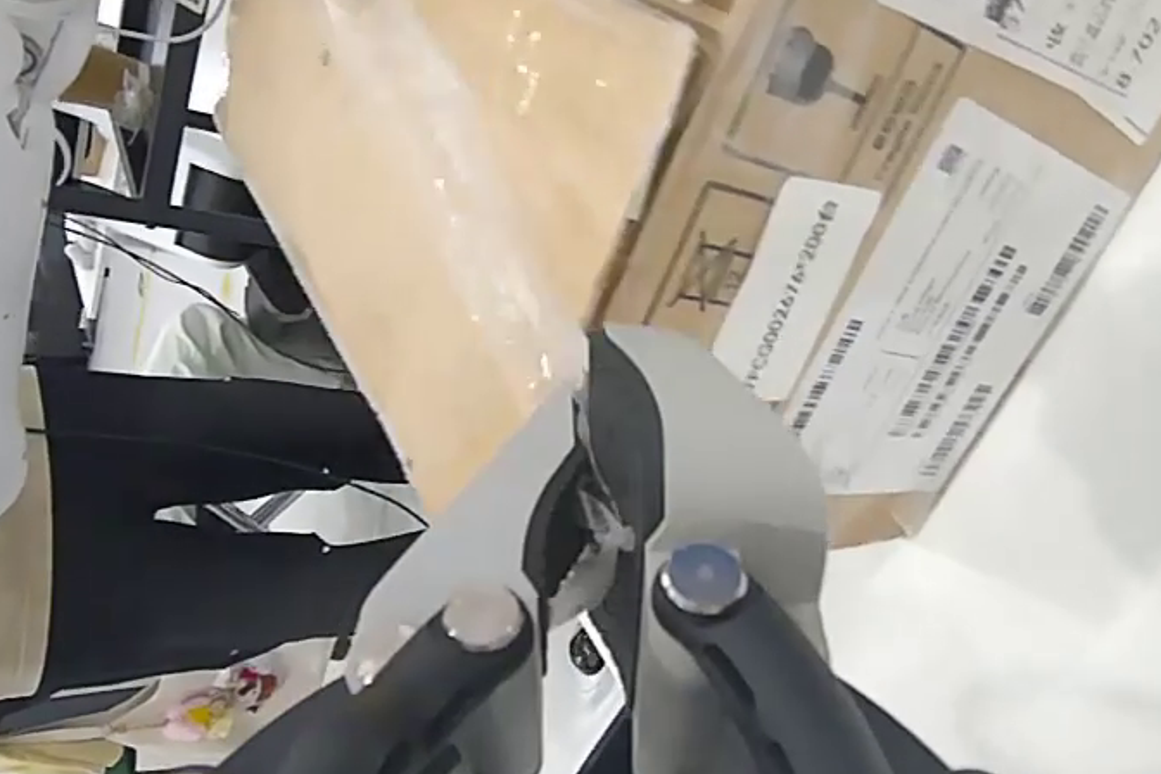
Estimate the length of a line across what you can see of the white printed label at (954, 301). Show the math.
True span ≈ 10.5 cm
Opposite edges: (842, 492), (1045, 147)
Apparent span = √((1045 - 842)² + (492 - 147)²) = 400 px
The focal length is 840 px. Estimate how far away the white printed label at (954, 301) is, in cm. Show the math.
Depth = focal length · true span / apparent span = 840 · 10.5 / 400 = 22.1 cm
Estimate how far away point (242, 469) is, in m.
0.972
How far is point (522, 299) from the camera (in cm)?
17.2
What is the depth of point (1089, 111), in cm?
19.8
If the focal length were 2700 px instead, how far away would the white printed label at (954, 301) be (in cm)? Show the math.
Depth = focal length · true span / apparent span = 2700 · 10.5 / 400 = 70.9 cm
